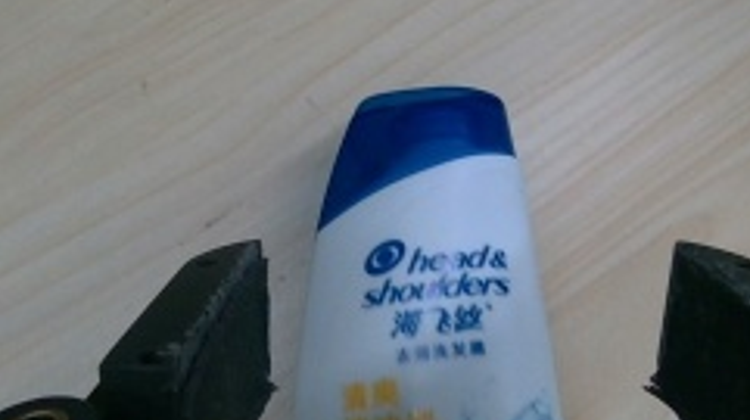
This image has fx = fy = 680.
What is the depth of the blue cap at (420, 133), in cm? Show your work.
Physical span ≈ 4.7 cm
Endpoints: (333, 167), (501, 102)
Apparent span = √((501 − 333)² + (167 − 102)²) = 180 px
Distance from the camera = focal length × physical span / apparent span = 680 × 4.7 / 180 = 17.8 cm
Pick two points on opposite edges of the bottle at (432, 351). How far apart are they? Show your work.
Physical span ≈ 5.5 cm
Endpoints: (303, 351), (549, 351)
Apparent span = 549 − 303 = 246 px
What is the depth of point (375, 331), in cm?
14.7
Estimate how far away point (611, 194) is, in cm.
20.0
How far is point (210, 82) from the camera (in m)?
0.209
